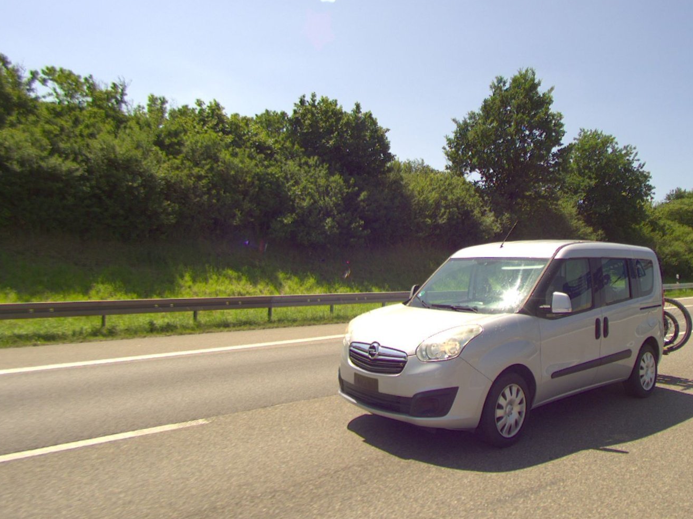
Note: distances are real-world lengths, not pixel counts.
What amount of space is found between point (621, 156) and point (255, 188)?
1213 inches

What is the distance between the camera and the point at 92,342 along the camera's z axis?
10421 mm

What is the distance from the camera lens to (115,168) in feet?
57.5

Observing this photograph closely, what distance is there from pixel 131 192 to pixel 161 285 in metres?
3.21

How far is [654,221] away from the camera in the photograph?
4335cm

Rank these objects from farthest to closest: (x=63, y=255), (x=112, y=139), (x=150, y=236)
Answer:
1. (x=150, y=236)
2. (x=112, y=139)
3. (x=63, y=255)

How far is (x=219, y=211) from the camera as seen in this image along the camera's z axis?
19923 millimetres

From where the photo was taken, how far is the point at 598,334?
517 cm

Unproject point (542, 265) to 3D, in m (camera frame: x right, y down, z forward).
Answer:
(2.09, 0.06, 5.41)

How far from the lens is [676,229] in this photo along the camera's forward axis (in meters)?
45.3

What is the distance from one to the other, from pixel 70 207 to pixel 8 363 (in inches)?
384

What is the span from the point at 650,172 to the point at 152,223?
36.9 meters

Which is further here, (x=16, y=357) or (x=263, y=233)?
(x=263, y=233)

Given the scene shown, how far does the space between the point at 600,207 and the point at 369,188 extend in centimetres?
2264

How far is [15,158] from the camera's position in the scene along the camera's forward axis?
606 inches

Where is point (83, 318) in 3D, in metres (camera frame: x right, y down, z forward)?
(-6.35, 1.37, 13.15)

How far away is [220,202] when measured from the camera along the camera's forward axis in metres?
19.7

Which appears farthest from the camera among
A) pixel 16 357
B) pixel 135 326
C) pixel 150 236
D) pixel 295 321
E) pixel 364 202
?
pixel 364 202

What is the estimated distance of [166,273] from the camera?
1695 centimetres

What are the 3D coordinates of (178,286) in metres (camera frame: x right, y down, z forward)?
(-5.10, 0.81, 16.41)

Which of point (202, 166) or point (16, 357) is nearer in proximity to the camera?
point (16, 357)

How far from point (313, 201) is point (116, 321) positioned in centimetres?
1160

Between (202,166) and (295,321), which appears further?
(202,166)
